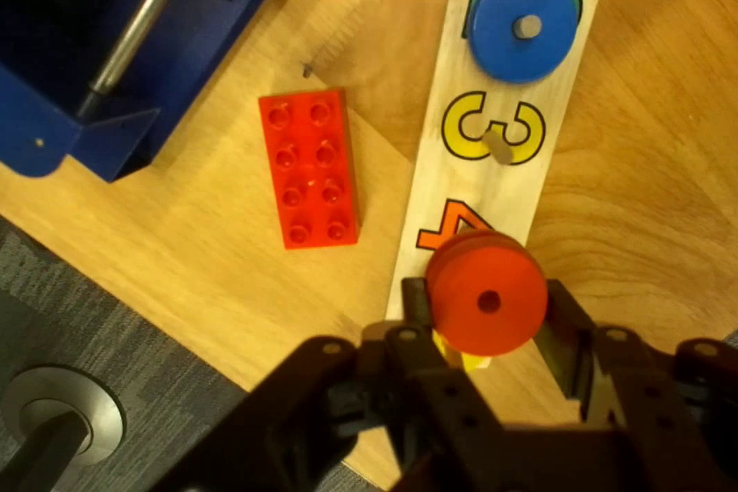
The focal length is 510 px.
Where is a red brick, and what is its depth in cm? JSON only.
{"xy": [310, 169], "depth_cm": 20.3}
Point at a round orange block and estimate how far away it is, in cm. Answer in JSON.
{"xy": [493, 317], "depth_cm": 16.6}
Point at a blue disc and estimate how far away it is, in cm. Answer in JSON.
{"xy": [524, 33], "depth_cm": 16.9}
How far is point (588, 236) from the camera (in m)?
0.23
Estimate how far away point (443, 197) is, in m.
0.21
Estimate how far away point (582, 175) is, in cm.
22.0
